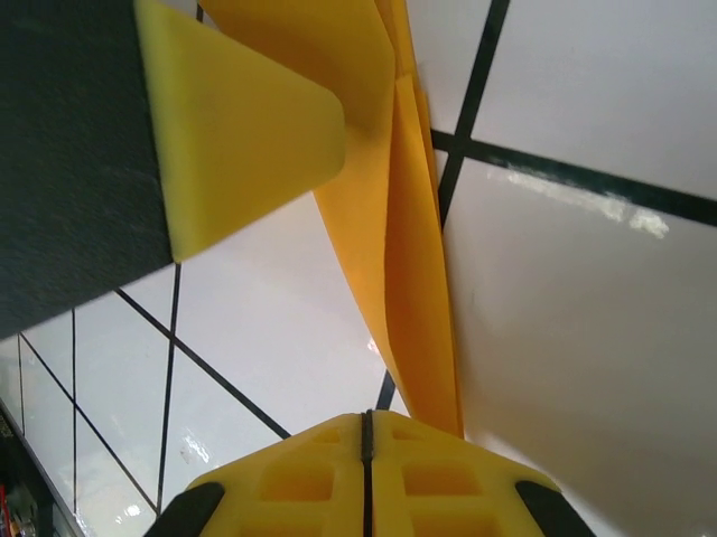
1. to reach the orange-yellow paper at x=350, y=47 the gripper should move how much each direction in its frame
Measure in centimetres. Digits only. Positive means right and down and forward.
[0, -7, 5]
